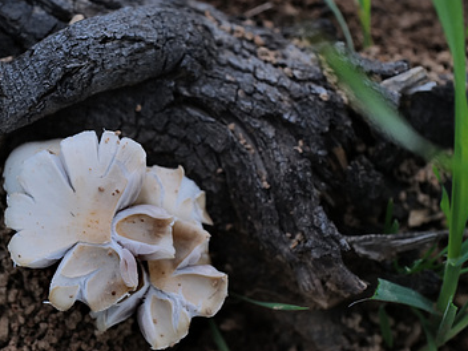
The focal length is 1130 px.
**Between the grass blade near (376, 105) and the mushroom cap near (72, 196), how far is it?
[A] 0.135 metres
[B] 0.072 metres**
B

**Estimate how far the mushroom cluster near (113, 234) lies from the brown-tinged mushroom cap near (93, 277) in the physical scene.**
0.011 metres.

**Give me the range from the camera to the brown-tinged mushroom cap near (93, 277).
[A] 0.387 metres
[B] 0.253 metres
[C] 0.166 metres**
B

**What's the depth to the mushroom cap near (72, 196)?
[A] 0.384 metres
[B] 0.258 metres**
B

**Is the separation between the grass blade near (376, 105) and the camera under 0.6 metres?
[A] Yes
[B] No**
A

